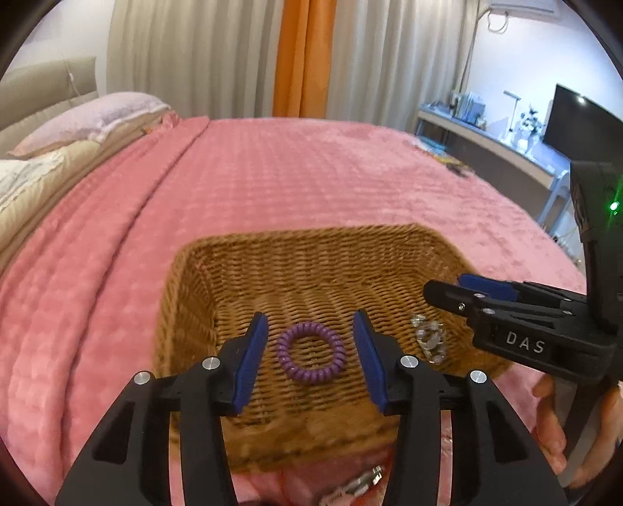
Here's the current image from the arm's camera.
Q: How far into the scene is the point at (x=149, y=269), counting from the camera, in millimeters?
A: 243 mm, roughly.
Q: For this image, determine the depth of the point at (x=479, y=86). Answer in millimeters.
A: 1363 mm or so.
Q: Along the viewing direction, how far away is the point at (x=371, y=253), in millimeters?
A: Its depth is about 255 mm.
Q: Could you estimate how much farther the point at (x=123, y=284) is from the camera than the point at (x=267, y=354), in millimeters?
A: About 36 mm further away.
